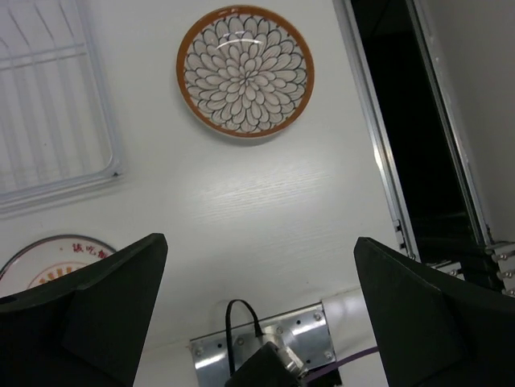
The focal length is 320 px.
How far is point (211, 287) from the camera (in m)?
0.462
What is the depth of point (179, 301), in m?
0.455
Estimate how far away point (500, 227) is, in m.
0.561
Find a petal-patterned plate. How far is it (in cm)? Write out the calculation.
Pixel: (245, 71)
Opposite edges: (196, 22), (294, 120)
Size in pixels = sqrt((294 - 196)^2 + (120 - 22)^2) = 139 px
True size ≈ 20.5 cm
Distance = focal length * true size / size in pixels = 320 * 20.5 / 139 = 47.2 cm
